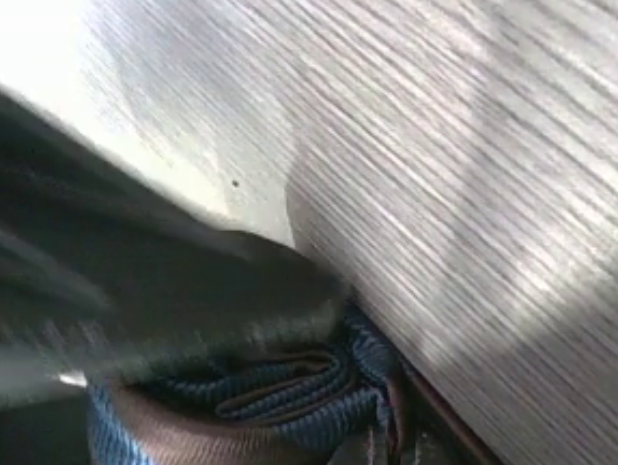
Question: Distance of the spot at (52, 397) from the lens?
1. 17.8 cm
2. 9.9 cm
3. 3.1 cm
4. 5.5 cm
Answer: 1

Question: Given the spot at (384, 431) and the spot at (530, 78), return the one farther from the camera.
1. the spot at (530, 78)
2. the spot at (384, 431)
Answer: 2

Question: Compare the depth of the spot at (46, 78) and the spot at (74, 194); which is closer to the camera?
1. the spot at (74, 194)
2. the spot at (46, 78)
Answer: 1

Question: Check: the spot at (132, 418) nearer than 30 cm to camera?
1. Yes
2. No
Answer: 1

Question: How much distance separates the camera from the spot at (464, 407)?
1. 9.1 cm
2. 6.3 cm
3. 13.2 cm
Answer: 3

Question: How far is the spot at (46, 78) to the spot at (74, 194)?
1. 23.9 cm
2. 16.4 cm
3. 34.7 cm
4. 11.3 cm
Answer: 4

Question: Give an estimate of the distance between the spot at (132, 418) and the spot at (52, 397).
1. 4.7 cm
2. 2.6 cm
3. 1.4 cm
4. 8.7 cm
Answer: 1

